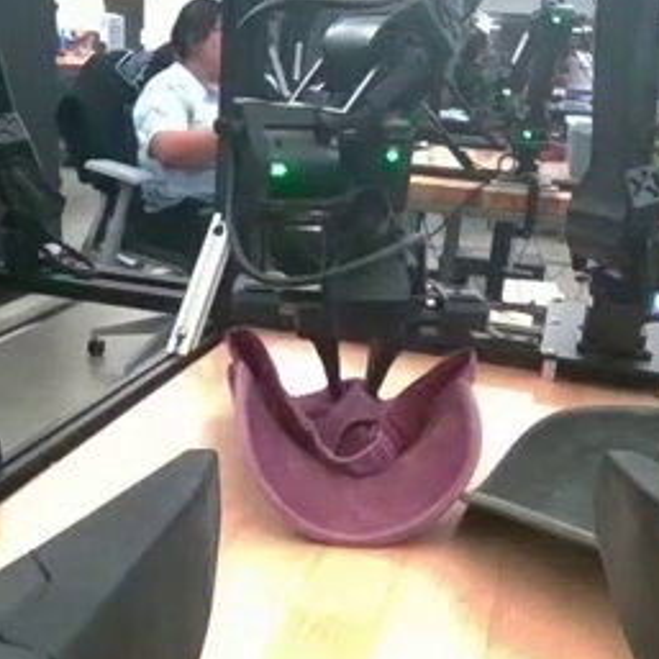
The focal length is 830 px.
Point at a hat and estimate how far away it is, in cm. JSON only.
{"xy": [352, 475], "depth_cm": 50.6}
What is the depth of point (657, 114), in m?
0.659
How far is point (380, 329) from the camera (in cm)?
57.1
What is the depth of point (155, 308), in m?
0.834
